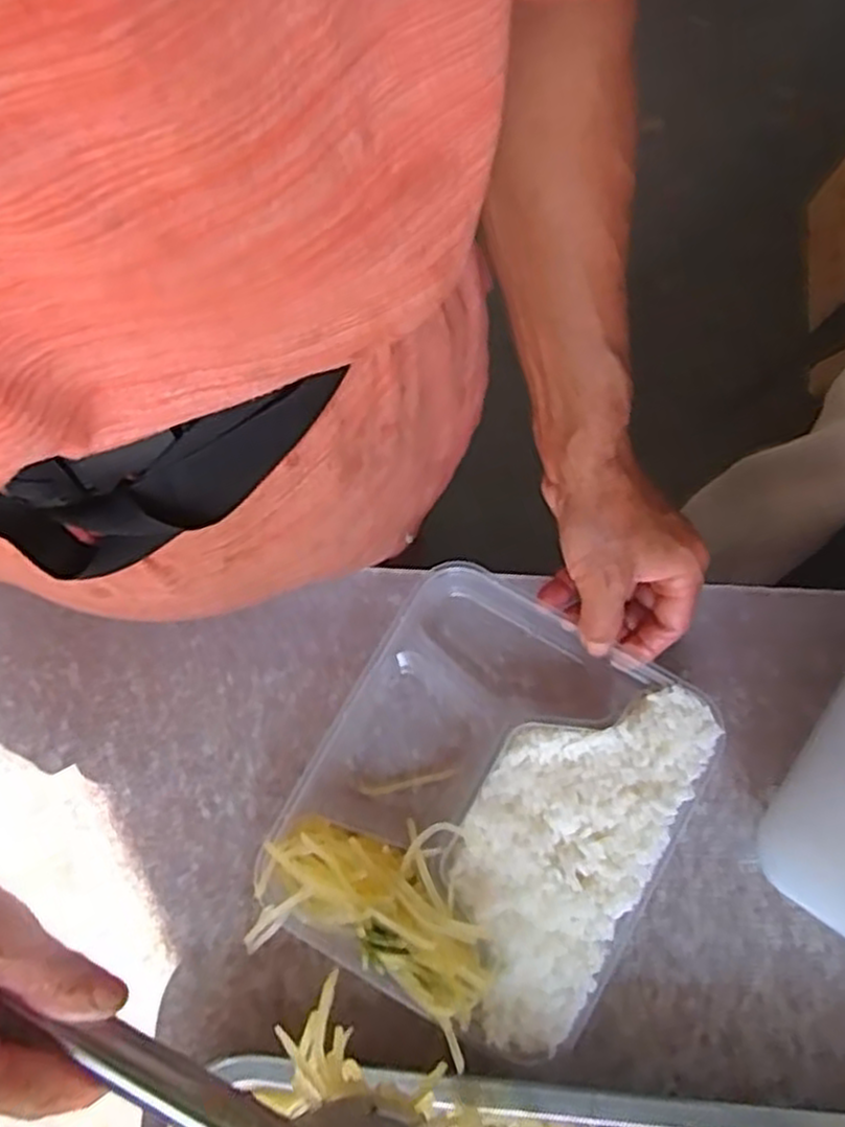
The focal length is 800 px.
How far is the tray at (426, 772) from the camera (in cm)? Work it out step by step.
Endpoints: (574, 630), (376, 989)
Physical span ≈ 21.7 cm
Apparent span = √((574 - 376)² + (989 - 630)²) = 410 px
Depth = focal length · physical span / apparent span = 800 · 21.7 / 410 = 42.3 cm
